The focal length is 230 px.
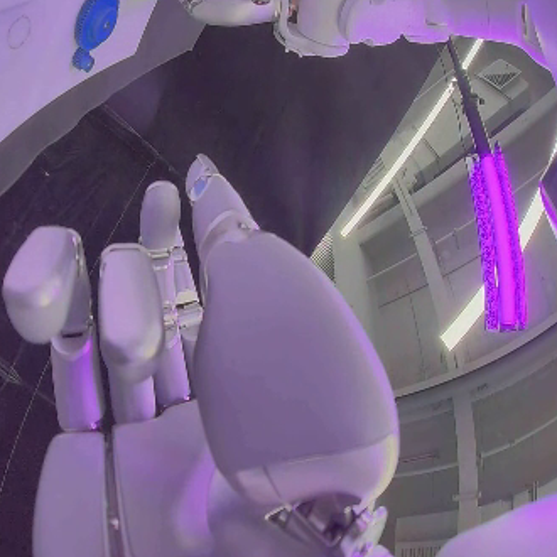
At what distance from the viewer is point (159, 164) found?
2.525ft

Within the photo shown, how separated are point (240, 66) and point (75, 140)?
2.377 feet

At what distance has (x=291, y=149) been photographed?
3.700ft

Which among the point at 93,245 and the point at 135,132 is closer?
the point at 93,245

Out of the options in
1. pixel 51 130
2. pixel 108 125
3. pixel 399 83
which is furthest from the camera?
pixel 399 83

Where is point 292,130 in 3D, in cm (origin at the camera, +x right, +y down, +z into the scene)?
(9.2, -59.9, 107.7)

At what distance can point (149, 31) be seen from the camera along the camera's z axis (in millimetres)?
252

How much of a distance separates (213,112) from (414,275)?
2.710m

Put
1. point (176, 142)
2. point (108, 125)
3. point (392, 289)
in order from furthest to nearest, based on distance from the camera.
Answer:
point (392, 289) → point (176, 142) → point (108, 125)

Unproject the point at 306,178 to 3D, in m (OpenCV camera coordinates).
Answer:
(0.168, -0.450, 1.248)

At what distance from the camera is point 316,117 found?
42.29 inches

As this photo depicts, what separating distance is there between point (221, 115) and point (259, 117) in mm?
181

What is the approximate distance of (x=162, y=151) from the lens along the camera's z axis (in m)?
0.788

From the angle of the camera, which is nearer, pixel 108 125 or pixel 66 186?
pixel 66 186

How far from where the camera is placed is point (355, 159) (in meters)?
1.279

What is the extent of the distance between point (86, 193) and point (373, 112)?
4.719 ft

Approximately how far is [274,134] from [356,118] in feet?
1.637

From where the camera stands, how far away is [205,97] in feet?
2.749

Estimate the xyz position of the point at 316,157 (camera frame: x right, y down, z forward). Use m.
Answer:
(0.226, -0.530, 1.203)

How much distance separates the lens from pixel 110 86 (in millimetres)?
256

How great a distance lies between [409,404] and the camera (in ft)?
5.479

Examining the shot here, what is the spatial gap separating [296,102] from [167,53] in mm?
739
